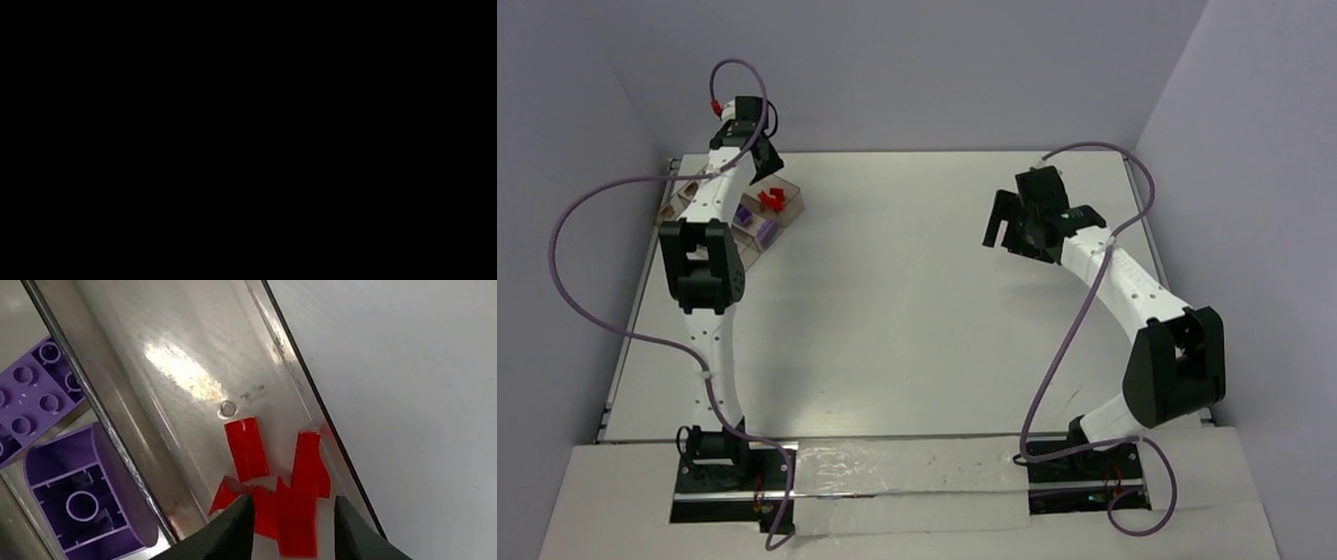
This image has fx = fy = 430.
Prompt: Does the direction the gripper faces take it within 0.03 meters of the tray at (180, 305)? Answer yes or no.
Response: No

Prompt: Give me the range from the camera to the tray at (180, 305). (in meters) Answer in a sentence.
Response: I'd say 0.213 meters.

